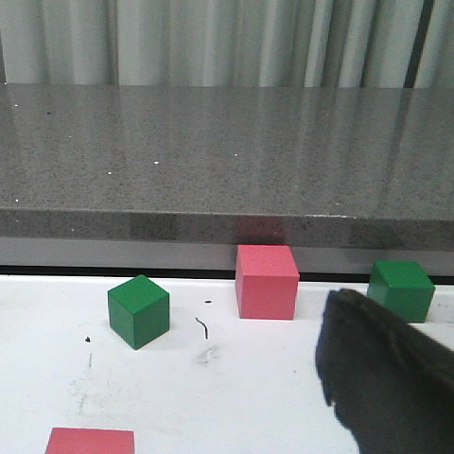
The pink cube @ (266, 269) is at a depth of 501 millimetres.
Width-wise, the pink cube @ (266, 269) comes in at 67 millimetres.
